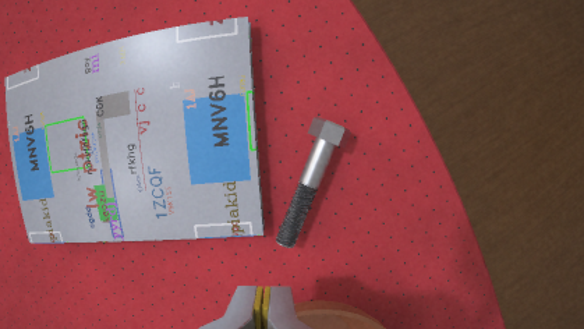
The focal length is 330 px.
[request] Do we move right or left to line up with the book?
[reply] left
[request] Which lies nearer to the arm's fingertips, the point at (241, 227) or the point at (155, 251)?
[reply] point at (241, 227)
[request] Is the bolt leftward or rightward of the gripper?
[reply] right
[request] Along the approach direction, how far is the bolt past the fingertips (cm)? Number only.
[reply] 5.3
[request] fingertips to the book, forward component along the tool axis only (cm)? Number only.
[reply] 5.6
